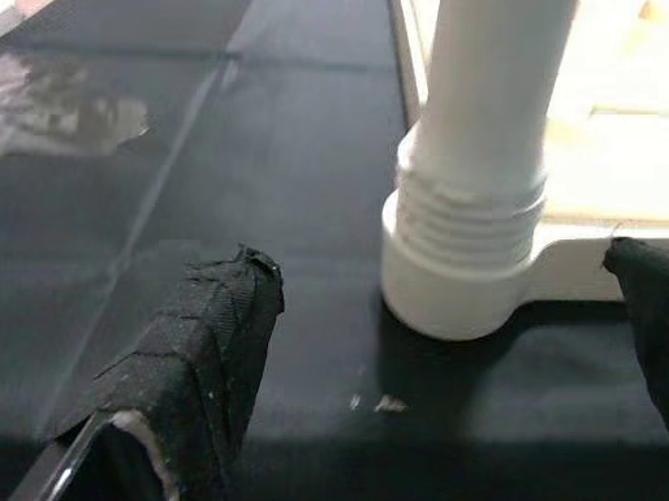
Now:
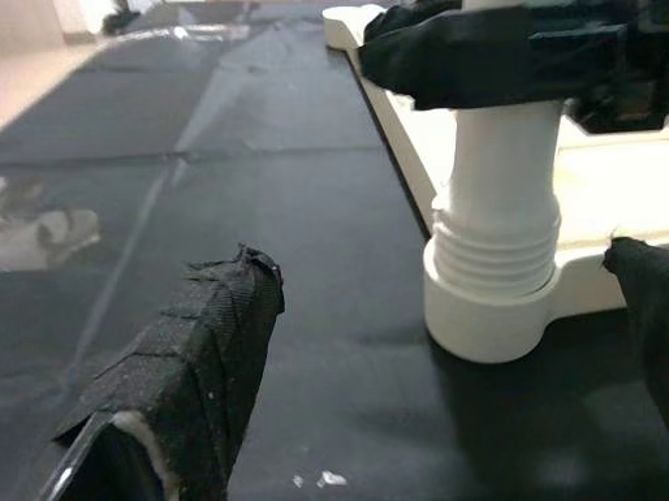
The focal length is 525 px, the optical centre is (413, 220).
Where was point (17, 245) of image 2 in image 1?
[61, 130]
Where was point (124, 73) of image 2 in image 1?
out of view
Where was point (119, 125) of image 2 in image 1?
[166, 18]
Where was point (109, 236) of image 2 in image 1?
[158, 129]
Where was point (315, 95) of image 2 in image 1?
[371, 11]
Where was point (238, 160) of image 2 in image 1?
[291, 69]
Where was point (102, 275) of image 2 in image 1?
[150, 169]
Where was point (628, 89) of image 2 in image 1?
moved
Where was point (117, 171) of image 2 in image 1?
[165, 65]
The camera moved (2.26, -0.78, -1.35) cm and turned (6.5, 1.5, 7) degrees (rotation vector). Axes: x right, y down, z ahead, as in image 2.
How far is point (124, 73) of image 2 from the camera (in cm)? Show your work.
Same point in image 1: out of view, so can't triangulate
Estimated depth ≈ 51.9 cm
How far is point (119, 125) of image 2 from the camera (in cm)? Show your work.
Same point in image 1: (166, 18)
Lens distortion: small
With the camera's turn undone = (166, 18) rotated by (-6.5, -1.5, -7) degrees = (139, 113)
Disparity in x = 139 - 119 = 20 px
Pixels from centre = 139 - 413 = -274 px
Depth = (focal length × move right - pixels from centre × move ahead) / disparity = (525 × 2.26 - (-274) × (-1.35)) / 20 = (1186.5 - 369.9) / 20 = 816.6 / 20 = 40.8 cm
